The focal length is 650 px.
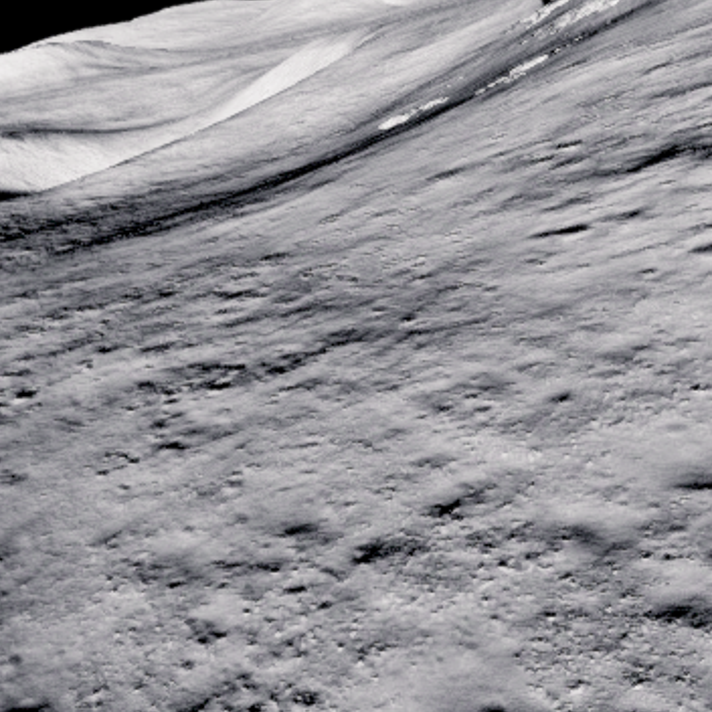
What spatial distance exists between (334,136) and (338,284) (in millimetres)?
35147

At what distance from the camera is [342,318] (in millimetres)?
15663

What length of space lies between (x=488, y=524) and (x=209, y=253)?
1871 cm

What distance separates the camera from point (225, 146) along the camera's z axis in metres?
61.1

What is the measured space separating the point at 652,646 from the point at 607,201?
11750mm

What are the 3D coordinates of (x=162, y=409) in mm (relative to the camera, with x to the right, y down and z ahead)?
(-4354, 1160, 14495)

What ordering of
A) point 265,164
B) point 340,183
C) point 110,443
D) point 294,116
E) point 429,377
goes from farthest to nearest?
point 294,116, point 265,164, point 340,183, point 110,443, point 429,377

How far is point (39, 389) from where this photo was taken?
1764 centimetres

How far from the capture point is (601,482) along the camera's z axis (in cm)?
893

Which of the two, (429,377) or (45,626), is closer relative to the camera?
(45,626)

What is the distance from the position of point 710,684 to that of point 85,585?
8525 millimetres

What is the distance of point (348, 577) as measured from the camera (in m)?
8.84

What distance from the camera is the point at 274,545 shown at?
979 cm

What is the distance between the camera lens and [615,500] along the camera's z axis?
8.60 meters

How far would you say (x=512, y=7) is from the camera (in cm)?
6241

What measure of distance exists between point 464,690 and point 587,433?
4.27 meters

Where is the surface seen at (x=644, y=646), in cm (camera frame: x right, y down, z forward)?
(296, 297, 693)

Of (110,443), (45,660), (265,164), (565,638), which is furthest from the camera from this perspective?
(265,164)

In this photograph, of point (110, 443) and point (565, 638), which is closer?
point (565, 638)

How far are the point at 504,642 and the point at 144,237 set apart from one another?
30.1m

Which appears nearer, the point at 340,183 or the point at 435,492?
the point at 435,492

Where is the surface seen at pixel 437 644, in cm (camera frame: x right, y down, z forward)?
(93, 328, 763)

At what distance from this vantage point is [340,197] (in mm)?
24961
